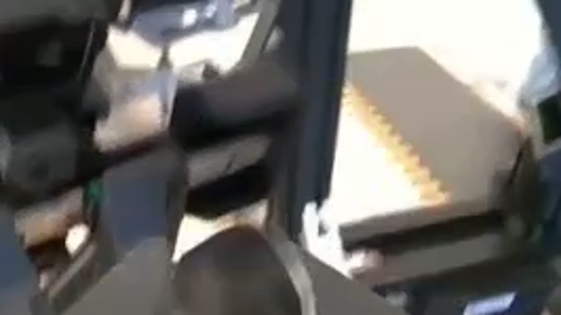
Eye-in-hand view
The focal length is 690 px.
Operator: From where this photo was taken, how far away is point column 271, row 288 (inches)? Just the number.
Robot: 3.7
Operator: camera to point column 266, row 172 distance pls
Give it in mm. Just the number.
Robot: 260
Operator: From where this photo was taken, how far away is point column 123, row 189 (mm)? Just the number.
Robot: 198
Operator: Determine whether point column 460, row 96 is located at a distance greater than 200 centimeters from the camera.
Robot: Yes.
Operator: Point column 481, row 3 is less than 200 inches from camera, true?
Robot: Yes.
